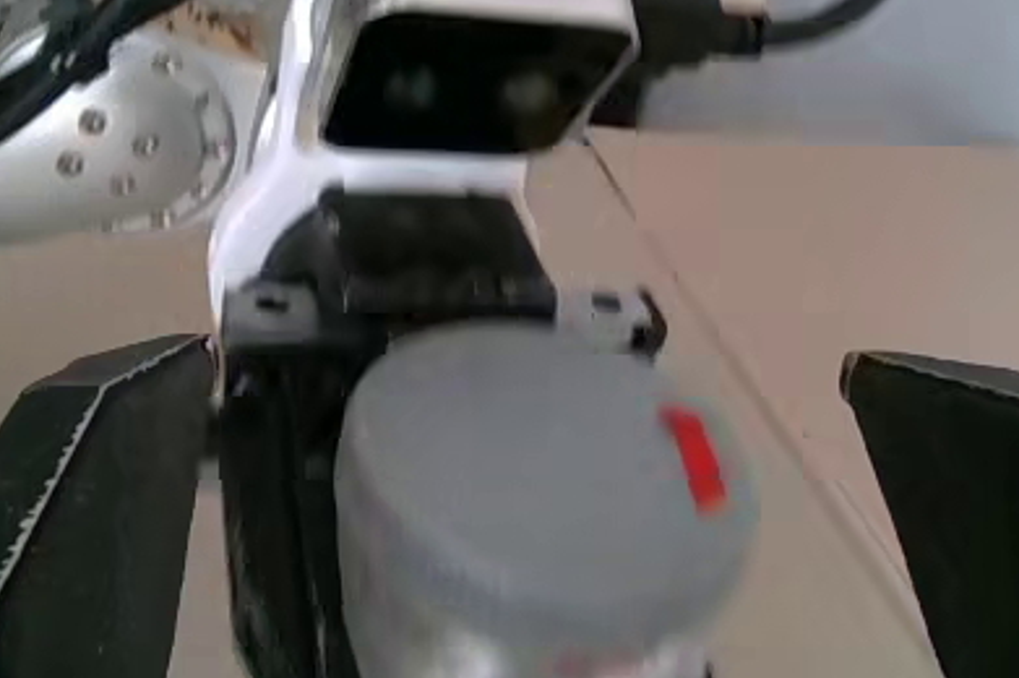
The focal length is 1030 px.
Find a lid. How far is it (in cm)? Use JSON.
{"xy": [530, 481], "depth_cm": 10.9}
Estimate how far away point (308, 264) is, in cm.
17.0
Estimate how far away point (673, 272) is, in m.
0.572
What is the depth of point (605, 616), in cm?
9.8
